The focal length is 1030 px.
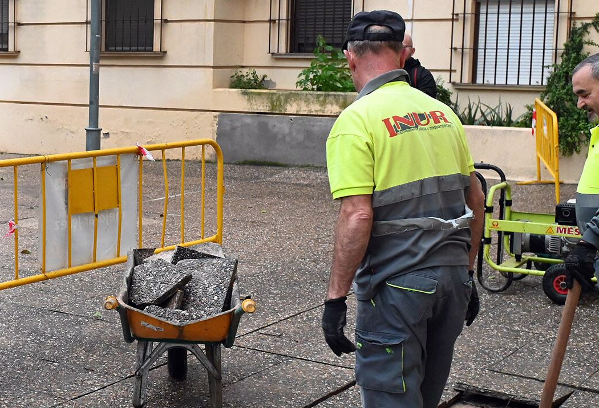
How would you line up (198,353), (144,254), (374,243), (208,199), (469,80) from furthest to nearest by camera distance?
(469,80) → (208,199) → (144,254) → (198,353) → (374,243)

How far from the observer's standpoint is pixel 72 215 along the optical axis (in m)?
6.98

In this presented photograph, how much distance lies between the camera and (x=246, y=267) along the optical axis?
8.72 m

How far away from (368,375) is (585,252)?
1202 millimetres

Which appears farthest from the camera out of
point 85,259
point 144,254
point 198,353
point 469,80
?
point 469,80

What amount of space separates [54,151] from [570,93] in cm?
895

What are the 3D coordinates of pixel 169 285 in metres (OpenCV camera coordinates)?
(-0.69, 0.43, 5.44)

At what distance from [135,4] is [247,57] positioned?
7.09 feet

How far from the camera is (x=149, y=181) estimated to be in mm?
13441

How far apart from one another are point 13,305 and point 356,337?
4028 mm

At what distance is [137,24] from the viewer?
1723cm

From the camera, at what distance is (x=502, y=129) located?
1396 cm

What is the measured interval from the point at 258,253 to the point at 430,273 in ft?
18.2

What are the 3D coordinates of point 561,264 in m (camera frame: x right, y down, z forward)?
(1.90, 0.45, 7.68)

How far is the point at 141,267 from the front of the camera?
567cm

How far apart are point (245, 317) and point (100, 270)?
186 cm

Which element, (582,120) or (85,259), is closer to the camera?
(85,259)

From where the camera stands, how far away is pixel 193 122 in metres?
16.6

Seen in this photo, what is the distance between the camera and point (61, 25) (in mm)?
17799

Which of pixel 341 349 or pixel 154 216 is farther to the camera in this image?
pixel 154 216

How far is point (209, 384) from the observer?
5.21 metres

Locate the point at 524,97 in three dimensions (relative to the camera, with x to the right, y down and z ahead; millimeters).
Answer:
(3049, -1440, 14409)

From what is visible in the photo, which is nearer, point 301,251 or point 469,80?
point 301,251
